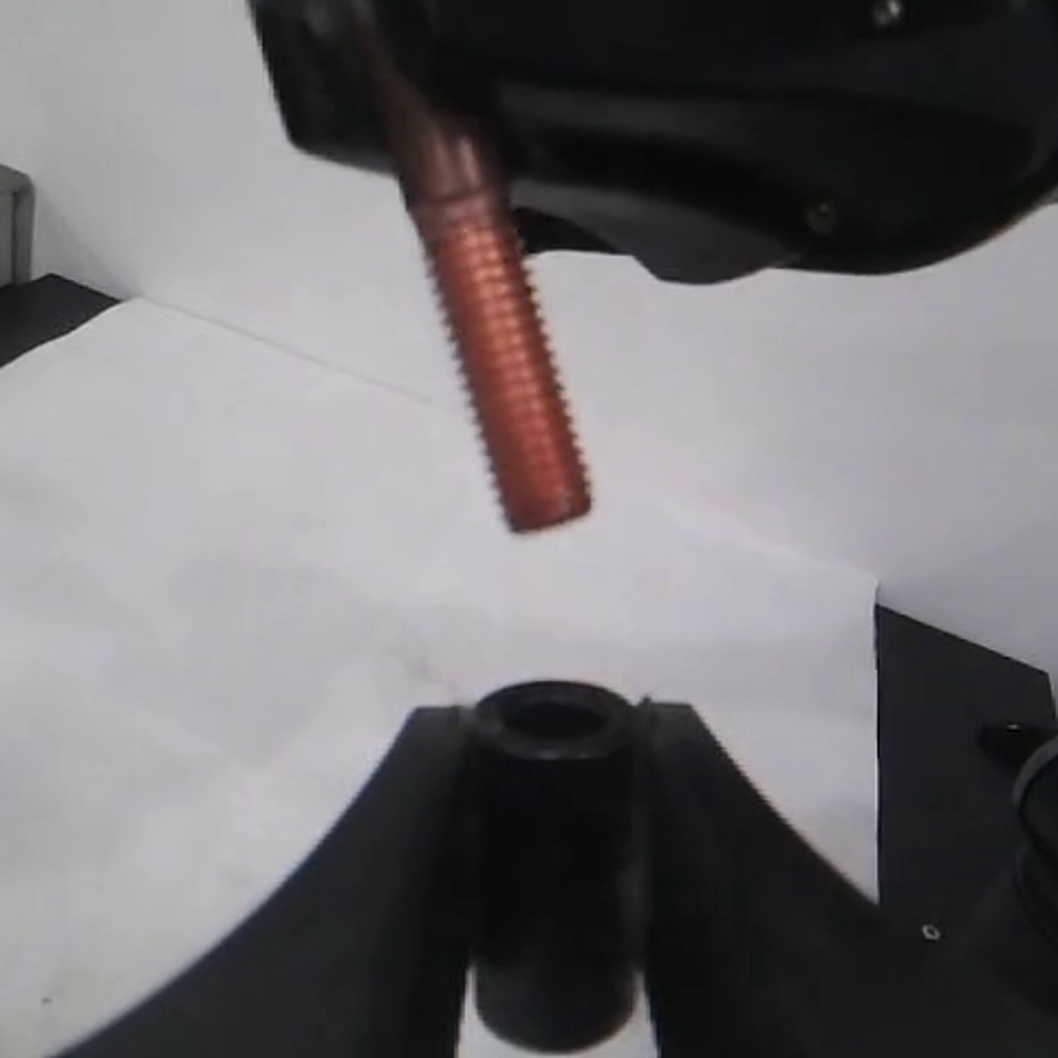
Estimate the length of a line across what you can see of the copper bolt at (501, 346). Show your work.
Real span ~ 4.3 cm
Edges: (424, 99), (558, 526)
Apparent span = sqrt((558 - 424)**2 + (526 - 99)**2) = 448 px
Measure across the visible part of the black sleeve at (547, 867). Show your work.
Real span ~ 1.6 cm
Edges: (477, 867), (640, 867)
Apparent span = 640 - 477 = 163 px
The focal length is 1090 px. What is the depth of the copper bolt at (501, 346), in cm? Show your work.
Distance from the camera = focal length * real span / apparent span = 1090 * 4.3 / 448 = 10.5 cm
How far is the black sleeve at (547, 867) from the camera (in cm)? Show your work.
Distance from the camera = focal length * real span / apparent span = 1090 * 1.6 / 163 = 10.7 cm
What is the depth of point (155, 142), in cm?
73.6
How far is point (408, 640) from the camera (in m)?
0.578
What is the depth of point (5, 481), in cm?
60.0
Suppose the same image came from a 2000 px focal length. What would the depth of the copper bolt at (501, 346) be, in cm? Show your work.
Distance from the camera = focal length * real span / apparent span = 2000 * 4.3 / 448 = 19.2 cm
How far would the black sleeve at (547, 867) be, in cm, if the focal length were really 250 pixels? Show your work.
Distance from the camera = focal length * real span / apparent span = 250 * 1.6 / 163 = 2.5 cm
